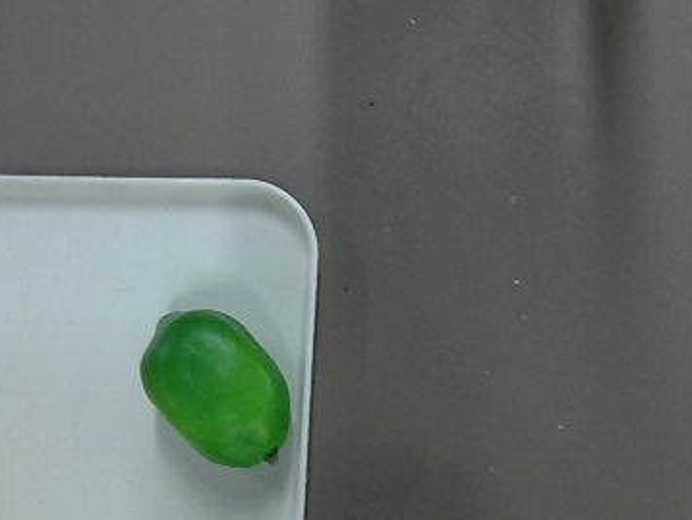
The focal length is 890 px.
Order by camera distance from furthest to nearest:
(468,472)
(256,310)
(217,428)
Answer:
(256,310)
(468,472)
(217,428)

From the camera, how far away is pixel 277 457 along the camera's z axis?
35.8cm

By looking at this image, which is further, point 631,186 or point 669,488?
point 631,186

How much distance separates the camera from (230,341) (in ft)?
1.147

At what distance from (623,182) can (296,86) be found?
0.153m

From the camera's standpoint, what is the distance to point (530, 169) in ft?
1.288

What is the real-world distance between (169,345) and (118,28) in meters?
0.171

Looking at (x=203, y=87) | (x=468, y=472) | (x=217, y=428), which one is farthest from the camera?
(x=203, y=87)

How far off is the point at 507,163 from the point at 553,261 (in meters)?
0.049

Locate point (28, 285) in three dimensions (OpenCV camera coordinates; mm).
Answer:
(-145, 12, 412)

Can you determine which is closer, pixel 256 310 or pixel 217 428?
pixel 217 428

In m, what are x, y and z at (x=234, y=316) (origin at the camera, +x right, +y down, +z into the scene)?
(-0.049, 0.025, 0.395)

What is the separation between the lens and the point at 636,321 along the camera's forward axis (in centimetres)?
37.3

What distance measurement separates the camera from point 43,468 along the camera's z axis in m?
0.393

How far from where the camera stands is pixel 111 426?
393 mm

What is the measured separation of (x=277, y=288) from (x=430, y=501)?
0.369ft

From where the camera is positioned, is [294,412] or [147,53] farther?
[147,53]

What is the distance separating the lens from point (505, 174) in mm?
394

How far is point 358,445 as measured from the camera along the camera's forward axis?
1.239 ft

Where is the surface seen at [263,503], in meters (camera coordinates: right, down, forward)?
(-0.035, 0.103, 0.376)

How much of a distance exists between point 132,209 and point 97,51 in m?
0.082

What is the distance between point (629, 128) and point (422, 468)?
0.568 feet

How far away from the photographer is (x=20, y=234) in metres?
0.417
